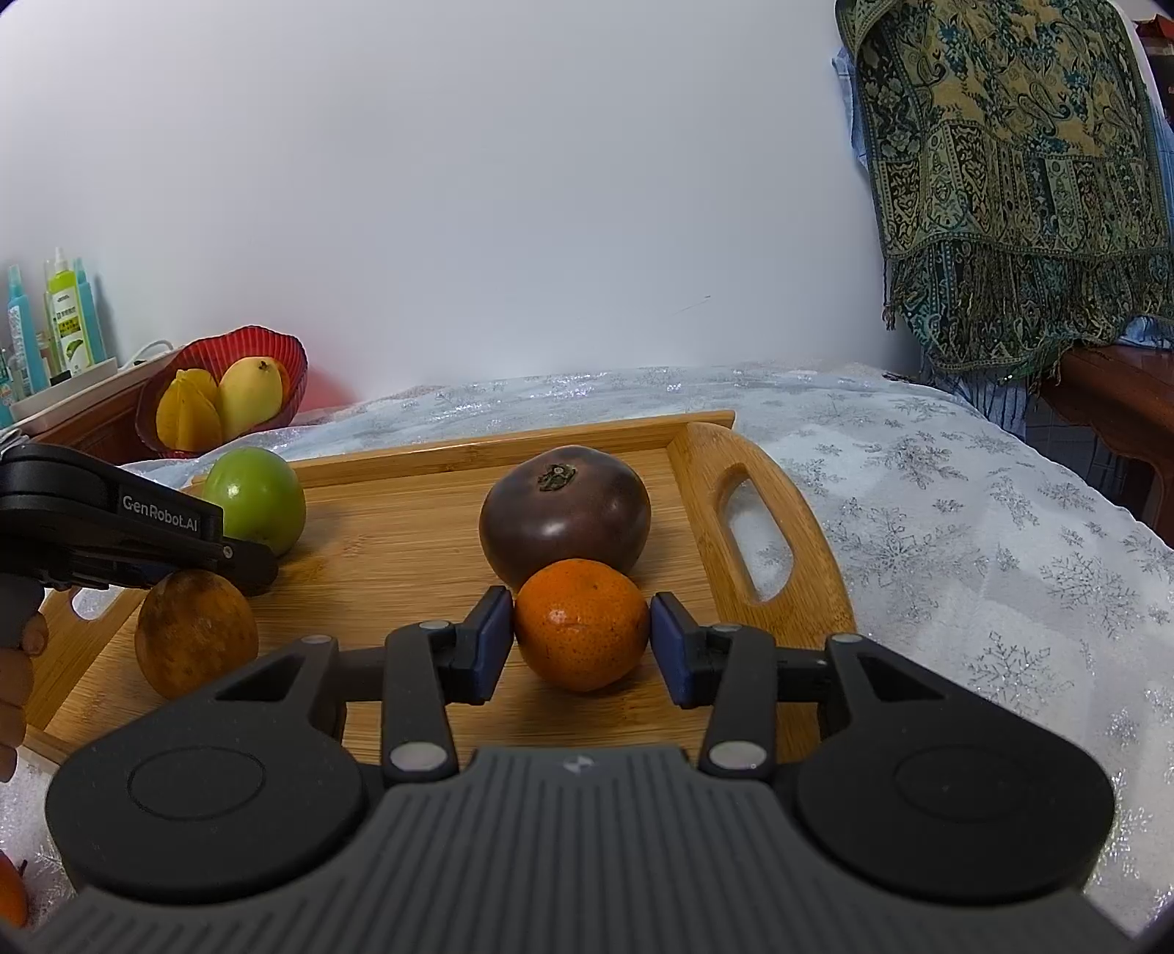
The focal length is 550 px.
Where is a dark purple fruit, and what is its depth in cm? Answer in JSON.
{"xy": [572, 501], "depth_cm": 19.4}
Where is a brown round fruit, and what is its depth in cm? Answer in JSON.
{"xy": [197, 627], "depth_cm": 14.6}
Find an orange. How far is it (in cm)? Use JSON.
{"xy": [580, 617], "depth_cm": 13.1}
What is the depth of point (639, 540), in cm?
20.1
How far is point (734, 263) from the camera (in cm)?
60.6
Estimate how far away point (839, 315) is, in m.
0.626
